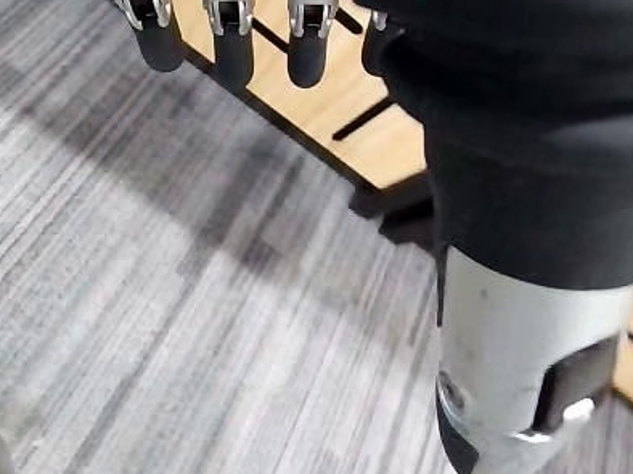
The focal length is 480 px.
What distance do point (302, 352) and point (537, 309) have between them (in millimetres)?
677

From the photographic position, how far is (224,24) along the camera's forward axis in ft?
0.54

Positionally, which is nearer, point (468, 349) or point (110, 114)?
point (468, 349)

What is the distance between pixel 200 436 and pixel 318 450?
0.584 ft

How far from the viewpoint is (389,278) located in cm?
85.0

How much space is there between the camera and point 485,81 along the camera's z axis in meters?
0.06

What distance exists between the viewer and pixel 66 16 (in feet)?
2.09

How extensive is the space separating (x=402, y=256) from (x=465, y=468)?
2.558 feet

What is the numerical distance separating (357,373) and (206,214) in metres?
0.34

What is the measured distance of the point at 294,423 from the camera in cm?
69.9

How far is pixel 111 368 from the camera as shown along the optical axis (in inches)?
23.10

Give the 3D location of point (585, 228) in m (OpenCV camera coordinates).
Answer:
(0.034, -0.001, 0.064)

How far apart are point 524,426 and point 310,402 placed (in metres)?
0.66

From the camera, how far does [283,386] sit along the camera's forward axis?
2.301 ft

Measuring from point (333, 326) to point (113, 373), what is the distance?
327 millimetres

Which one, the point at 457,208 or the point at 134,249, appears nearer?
the point at 457,208

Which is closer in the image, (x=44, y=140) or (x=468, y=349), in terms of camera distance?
(x=468, y=349)

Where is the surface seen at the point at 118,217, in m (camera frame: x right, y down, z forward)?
(-0.262, -0.026, 0.625)

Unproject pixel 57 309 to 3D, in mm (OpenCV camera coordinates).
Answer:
(-309, 85, 567)

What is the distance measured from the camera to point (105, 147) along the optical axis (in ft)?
2.08

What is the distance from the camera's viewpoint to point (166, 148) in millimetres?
680
